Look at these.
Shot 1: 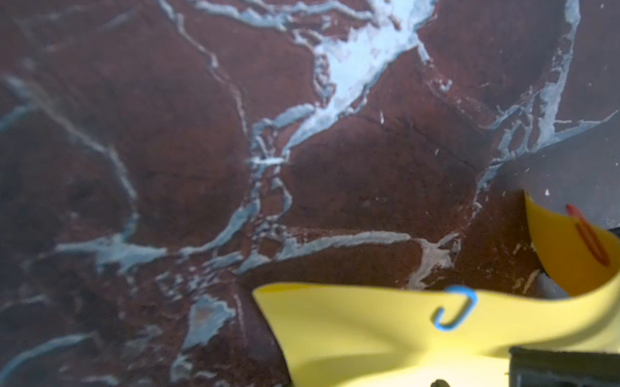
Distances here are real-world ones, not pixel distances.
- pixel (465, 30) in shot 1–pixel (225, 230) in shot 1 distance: 9.4 centimeters
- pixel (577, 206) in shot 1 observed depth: 12.7 centimeters
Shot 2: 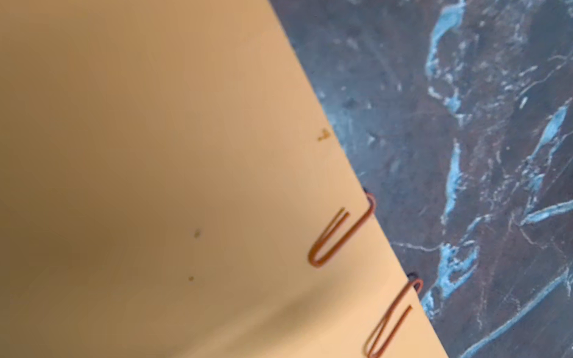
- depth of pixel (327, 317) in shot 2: 11.1 centimeters
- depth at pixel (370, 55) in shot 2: 8.6 centimeters
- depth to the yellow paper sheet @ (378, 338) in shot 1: 9.8 centimeters
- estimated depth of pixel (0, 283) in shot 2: 6.9 centimeters
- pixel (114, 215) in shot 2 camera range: 7.3 centimeters
